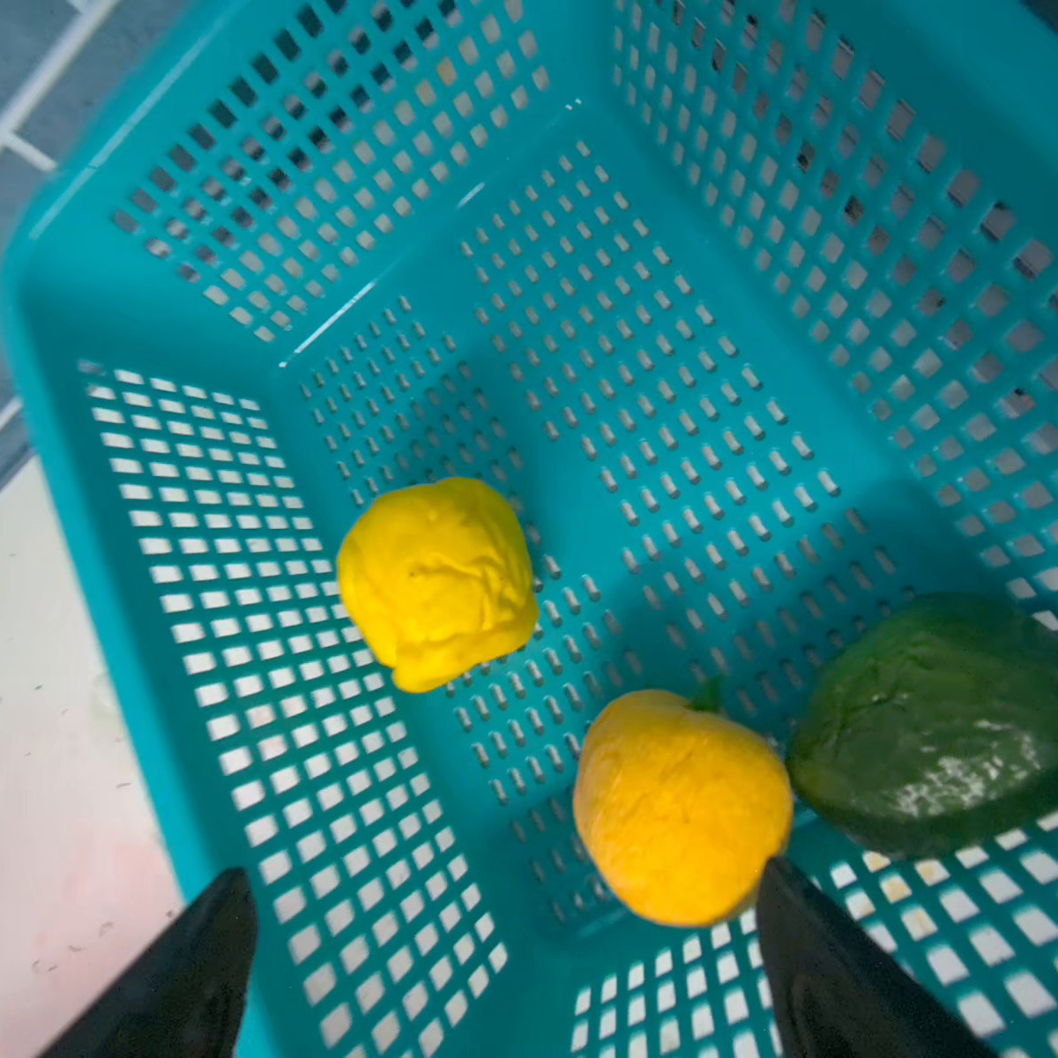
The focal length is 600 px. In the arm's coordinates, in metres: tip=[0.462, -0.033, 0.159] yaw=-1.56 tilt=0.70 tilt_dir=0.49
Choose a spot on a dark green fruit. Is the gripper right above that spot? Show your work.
Dark green fruit: at (946, 725)
Going straight down, the gripper lands at: (585, 791)
Offset right in the picture ≈ 0.086 m
Offset up in the picture ≈ 0.018 m
Picture right, in the arm's axes = (cos(yaw), sin(yaw)) = (cos(-1.56), sin(-1.56)) = (0.011, -1.000)
Picture up, in the arm's axes = (-sin(yaw), cos(yaw)) = (1.000, 0.011)
Move = offset right × picture right + offset up × picture up = 0.086 × (0.011, -1.000) + 0.018 × (1.000, 0.011) = (0.019, -0.086) m
Target = tip + move = (0.462, -0.033) + (0.019, -0.086) = (0.481, -0.119) m
Length of the move = √(0.019² + (-0.086)²) = 0.088 m
Lined up (within 0.02 m)? 0.088 ≥ 0.02, so no
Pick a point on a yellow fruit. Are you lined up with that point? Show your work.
Yellow fruit: at (438, 583)
Going straight down, the gripper lands at: (585, 791)
Offset right in the picture ≈ -0.048 m
Offset up in the picture ≈ 0.054 m
Picture right, in the arm's axes = (cos(yaw), sin(yaw)) = (cos(-1.56), sin(-1.56)) = (0.011, -1.000)
Picture up, in the arm's axes = (-sin(yaw), cos(yaw)) = (1.000, 0.011)
Move = offset right × picture right + offset up × picture up = -0.048 × (0.011, -1.000) + 0.054 × (1.000, 0.011) = (0.053, 0.049) m
Target = tip + move = (0.462, -0.033) + (0.053, 0.049) = (0.515, 0.016) m
Length of the move = √(0.053² + 0.049²) = 0.072 m
Lined up (within 0.02 m)? 0.072 ≥ 0.02, so no
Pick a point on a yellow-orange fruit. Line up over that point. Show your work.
Yellow-orange fruit: at (681, 807)
Going straight down, the gripper lands at: (585, 791)
Offset right in the picture ≈ 0.024 m
Offset up in the picture ≈ 0.000 m
Picture right, in the arm's axes = (cos(yaw), sin(yaw)) = (cos(-1.56), sin(-1.56)) = (0.011, -1.000)
Picture up, in the arm's axes = (-sin(yaw), cos(yaw)) = (1.000, 0.011)
Move = offset right × picture right + offset up × picture up = 0.024 × (0.011, -1.000) + 0.000 × (1.000, 0.011) = (0.000, -0.024) m
Target = tip + move = (0.462, -0.033) + (0.000, -0.024) = (0.462, -0.057) m
Length of the move = √(0.000² + (-0.024)²) = 0.024 m
Lined up to begin with (within 0.02 m)? 0.024 ≥ 0.02, so no
